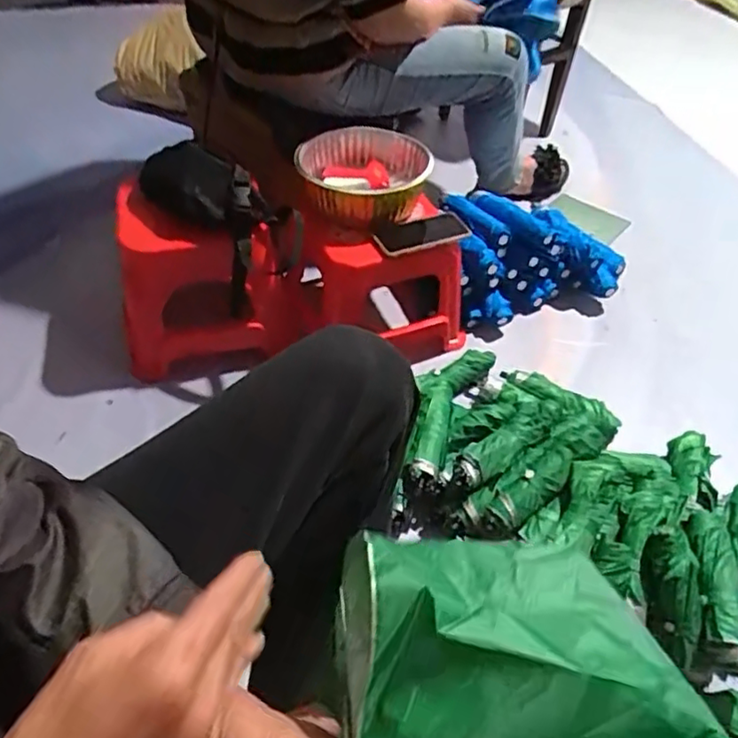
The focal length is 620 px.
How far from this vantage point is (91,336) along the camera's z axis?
1397 millimetres

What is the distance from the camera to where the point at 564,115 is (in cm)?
192.7

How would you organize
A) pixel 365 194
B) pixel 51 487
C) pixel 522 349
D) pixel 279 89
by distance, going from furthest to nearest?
1. pixel 522 349
2. pixel 279 89
3. pixel 365 194
4. pixel 51 487

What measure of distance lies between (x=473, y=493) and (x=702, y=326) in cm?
86.1

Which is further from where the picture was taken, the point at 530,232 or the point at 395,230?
the point at 530,232

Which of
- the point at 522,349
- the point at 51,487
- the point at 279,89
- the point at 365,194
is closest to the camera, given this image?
the point at 51,487

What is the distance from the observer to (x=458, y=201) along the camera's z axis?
1288 millimetres

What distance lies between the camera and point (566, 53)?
1.638 meters

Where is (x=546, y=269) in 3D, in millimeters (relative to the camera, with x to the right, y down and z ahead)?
(369, -207, 1292)

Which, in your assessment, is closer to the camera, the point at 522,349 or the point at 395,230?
the point at 395,230

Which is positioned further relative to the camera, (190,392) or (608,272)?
(608,272)

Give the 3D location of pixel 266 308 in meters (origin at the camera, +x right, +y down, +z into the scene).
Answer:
(-0.180, -0.107, 1.096)

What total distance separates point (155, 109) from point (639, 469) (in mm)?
1586

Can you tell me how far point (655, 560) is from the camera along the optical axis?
806 millimetres

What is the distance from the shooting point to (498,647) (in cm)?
33.4

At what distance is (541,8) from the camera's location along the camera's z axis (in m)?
1.203

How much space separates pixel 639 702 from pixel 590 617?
0.168 ft

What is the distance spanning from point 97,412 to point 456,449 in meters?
0.648

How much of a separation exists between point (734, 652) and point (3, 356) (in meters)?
1.258

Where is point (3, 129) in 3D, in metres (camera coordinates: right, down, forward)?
(-1.091, -0.717, 1.862)

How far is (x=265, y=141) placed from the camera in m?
1.182

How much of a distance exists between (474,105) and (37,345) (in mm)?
991

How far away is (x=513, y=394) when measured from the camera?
1.116 m
